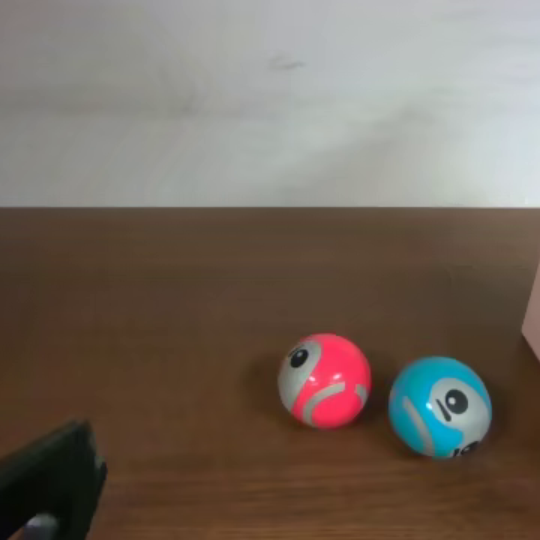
- How wide is the blue ball from the gripper's point of view?
- ~5.7 cm
- Distance of the blue ball from the lens?
- ~26.7 cm
